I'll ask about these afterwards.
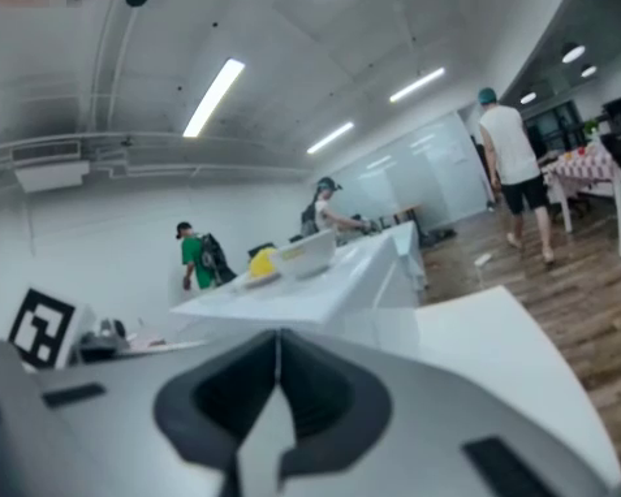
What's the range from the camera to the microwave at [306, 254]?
0.23 m.
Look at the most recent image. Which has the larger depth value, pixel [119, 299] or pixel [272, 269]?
Pixel [119, 299].
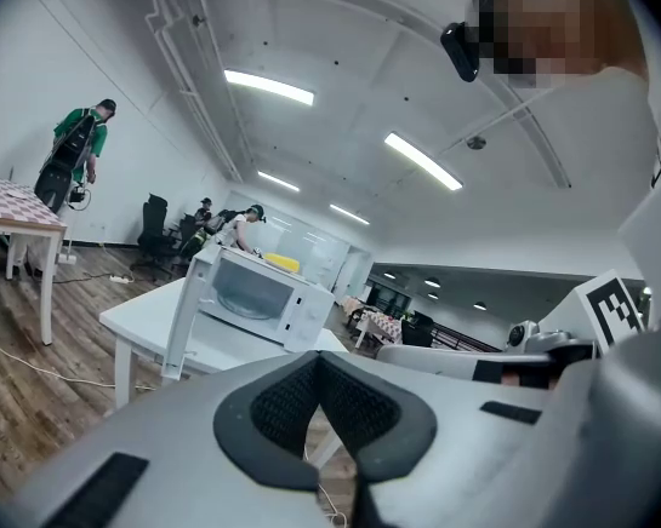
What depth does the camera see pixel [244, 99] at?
2.82 m.
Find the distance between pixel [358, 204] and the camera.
5.61 m.
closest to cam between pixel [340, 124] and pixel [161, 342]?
Pixel [161, 342].
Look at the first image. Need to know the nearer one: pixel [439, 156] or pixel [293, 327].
Pixel [293, 327].
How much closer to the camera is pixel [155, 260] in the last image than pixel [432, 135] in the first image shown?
1.58 m.
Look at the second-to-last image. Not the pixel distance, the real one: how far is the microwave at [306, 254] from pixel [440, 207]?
5.05 m.
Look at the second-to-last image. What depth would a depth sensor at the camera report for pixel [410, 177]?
4.39 m.
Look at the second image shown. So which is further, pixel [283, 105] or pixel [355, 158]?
Pixel [355, 158].
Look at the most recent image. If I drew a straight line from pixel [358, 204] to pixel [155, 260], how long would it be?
5.33 m.
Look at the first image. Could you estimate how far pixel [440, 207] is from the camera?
4.17 m.
